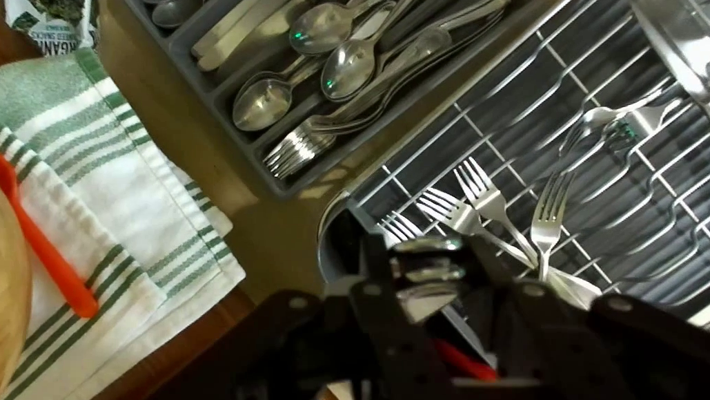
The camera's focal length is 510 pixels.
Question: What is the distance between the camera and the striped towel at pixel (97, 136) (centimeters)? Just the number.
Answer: 39.2

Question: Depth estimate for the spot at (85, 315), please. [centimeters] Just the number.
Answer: 38.7

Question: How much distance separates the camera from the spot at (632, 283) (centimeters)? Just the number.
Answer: 48.0

